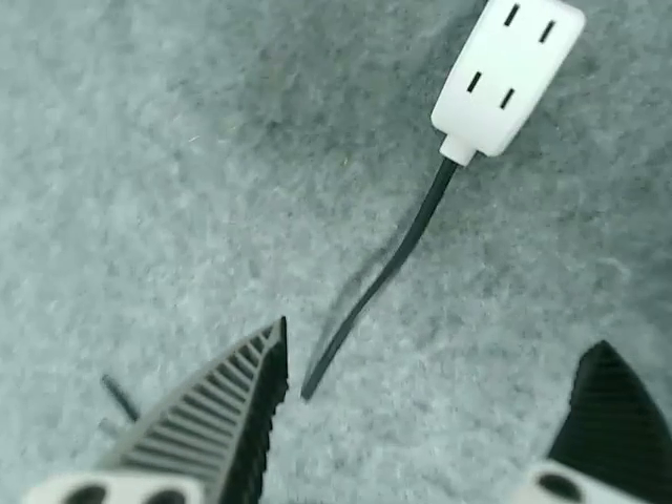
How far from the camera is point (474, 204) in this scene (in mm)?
186

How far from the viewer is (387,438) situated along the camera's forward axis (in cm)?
22.4

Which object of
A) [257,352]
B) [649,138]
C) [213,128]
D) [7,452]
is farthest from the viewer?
[7,452]

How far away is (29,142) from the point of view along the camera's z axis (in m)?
0.243

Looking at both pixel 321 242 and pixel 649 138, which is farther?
pixel 321 242

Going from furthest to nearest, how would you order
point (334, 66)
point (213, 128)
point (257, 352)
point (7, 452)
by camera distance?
point (7, 452) → point (213, 128) → point (334, 66) → point (257, 352)

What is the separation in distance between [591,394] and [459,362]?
0.111 meters

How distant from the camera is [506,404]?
0.663ft

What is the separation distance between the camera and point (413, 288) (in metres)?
0.201

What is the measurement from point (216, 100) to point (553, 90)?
0.135 meters

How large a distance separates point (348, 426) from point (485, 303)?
91 millimetres

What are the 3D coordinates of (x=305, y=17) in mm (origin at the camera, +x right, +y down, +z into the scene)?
(-12, -94, 189)

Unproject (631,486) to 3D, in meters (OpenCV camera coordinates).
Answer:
(0.046, 0.036, 0.073)

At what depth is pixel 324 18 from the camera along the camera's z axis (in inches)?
7.36

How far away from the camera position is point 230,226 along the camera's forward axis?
0.220 m

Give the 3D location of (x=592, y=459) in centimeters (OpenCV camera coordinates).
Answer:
(4.3, 3.4, 7.9)

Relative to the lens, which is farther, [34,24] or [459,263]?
[34,24]

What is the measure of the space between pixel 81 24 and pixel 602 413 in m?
0.251

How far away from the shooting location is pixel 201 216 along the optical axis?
224mm

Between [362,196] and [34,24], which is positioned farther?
[34,24]

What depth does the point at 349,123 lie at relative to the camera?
0.193m

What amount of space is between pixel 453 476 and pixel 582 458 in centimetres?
15.6

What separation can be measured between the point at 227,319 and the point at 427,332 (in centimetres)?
9.8
